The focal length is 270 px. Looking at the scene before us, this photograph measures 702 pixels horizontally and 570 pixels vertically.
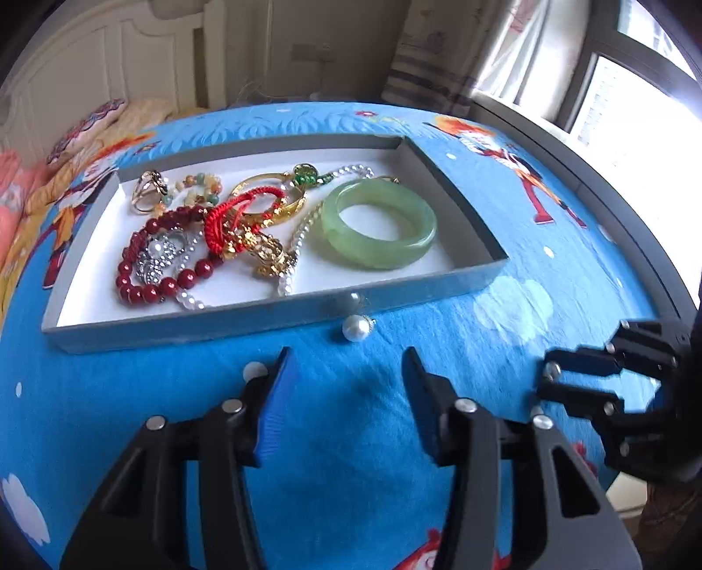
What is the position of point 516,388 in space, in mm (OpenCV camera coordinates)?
(98, 58, 129)

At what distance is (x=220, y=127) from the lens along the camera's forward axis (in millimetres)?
289

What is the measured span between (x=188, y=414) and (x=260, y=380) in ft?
0.172

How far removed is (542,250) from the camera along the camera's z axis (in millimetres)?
211

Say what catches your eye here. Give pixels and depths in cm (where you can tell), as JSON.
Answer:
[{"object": "green jade bangle", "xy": [379, 223]}, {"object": "grey tray", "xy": [272, 314], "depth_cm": 11.9}]

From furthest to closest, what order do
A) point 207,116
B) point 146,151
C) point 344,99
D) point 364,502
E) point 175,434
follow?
1. point 344,99
2. point 207,116
3. point 146,151
4. point 364,502
5. point 175,434

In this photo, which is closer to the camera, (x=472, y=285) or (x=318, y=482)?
(x=318, y=482)

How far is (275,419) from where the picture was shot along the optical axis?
81 millimetres

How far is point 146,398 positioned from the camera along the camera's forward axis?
10.1cm

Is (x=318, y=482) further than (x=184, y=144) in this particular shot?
No

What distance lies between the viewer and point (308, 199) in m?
0.198

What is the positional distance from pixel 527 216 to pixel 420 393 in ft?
0.839

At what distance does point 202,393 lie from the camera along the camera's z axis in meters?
0.110

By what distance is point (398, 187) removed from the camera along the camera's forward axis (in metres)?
0.190

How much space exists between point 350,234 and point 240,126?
27.0cm

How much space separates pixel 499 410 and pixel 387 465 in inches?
2.71

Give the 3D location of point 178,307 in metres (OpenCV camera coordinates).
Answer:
(-0.096, 0.011, 0.130)

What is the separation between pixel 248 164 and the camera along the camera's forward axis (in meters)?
0.213
